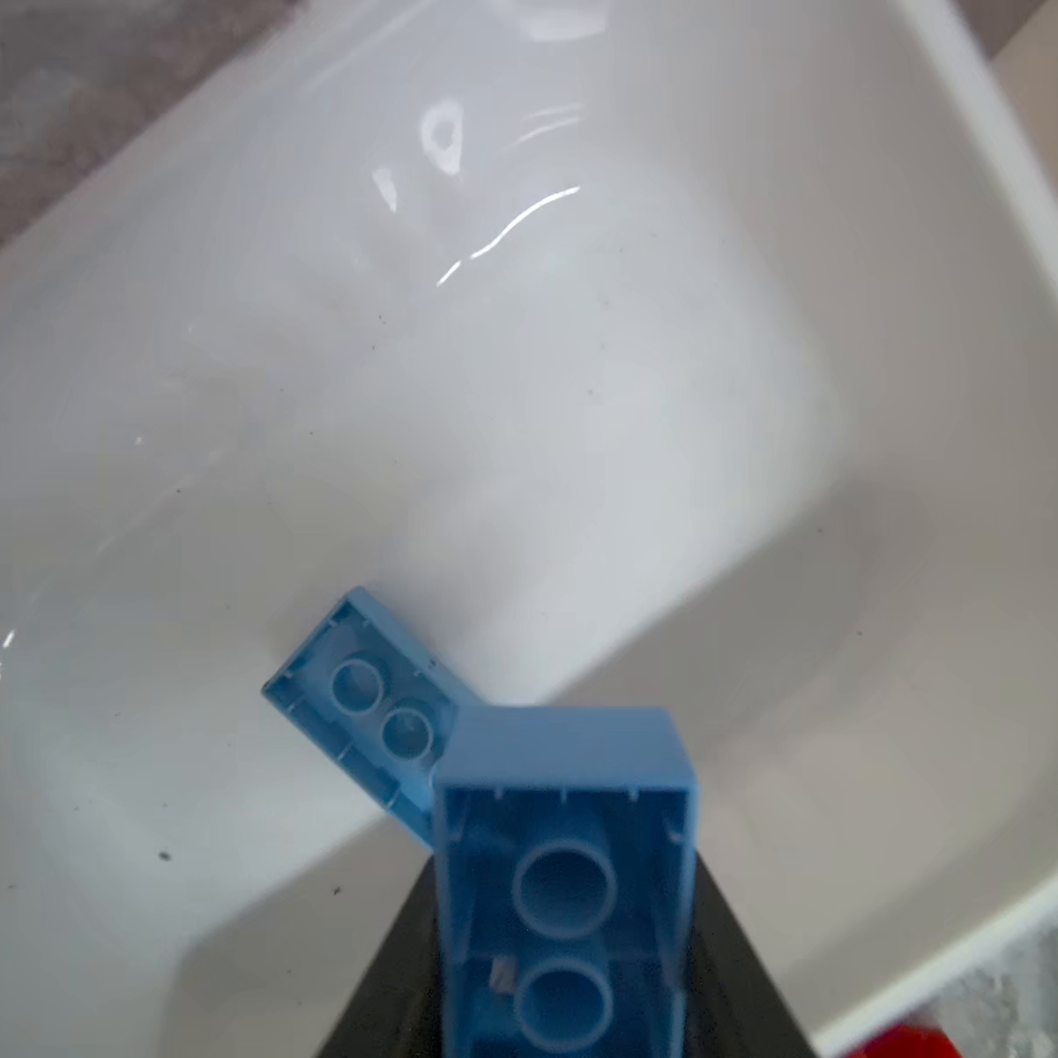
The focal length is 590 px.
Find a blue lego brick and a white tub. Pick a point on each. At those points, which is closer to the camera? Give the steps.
Blue lego brick: pixel (568, 791), depth ≈ 7.3 cm
White tub: pixel (597, 324), depth ≈ 13.9 cm
Compare the depths: 7.3 < 13.9
Closer to the camera: blue lego brick
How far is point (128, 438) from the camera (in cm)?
14.0
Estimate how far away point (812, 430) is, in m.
0.141
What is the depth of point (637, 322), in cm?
14.0
